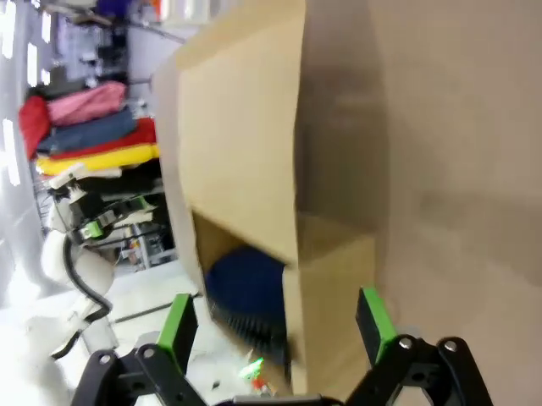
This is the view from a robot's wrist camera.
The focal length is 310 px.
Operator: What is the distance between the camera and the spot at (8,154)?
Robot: Depth: 351.1 centimeters.
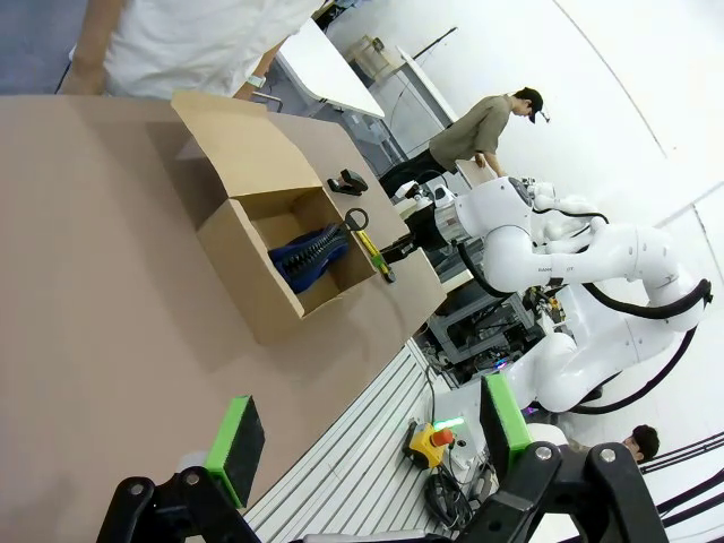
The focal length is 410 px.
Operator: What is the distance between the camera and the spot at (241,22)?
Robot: Depth: 57.9 centimeters.
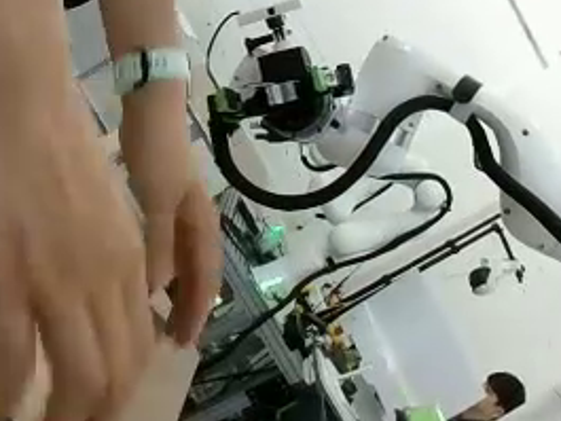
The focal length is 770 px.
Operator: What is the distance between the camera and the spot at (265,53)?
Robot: Depth: 84.5 centimeters.
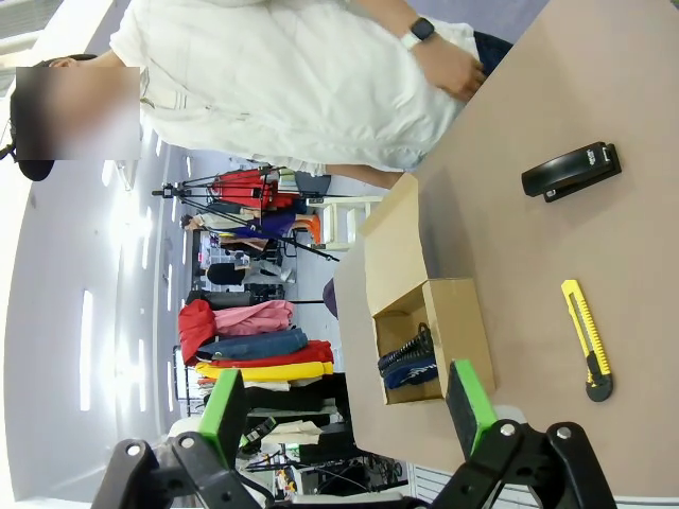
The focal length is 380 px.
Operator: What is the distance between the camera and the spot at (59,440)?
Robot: Depth: 210.7 centimeters.
